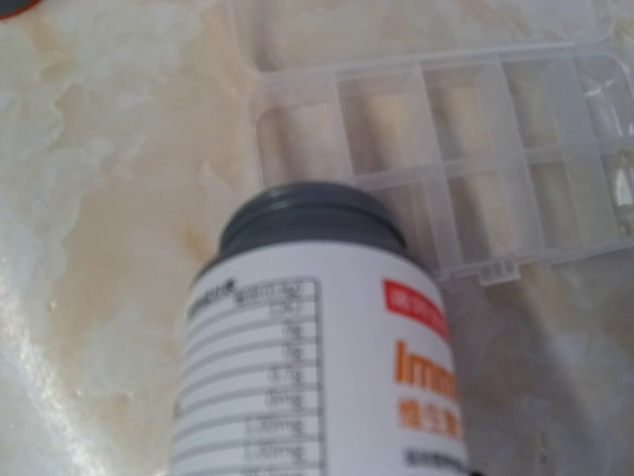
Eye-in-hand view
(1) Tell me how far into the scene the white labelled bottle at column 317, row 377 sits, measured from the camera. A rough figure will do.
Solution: 3 in
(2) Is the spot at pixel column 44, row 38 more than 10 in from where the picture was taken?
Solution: No
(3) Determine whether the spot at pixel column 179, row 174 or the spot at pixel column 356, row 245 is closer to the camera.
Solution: The spot at pixel column 356, row 245
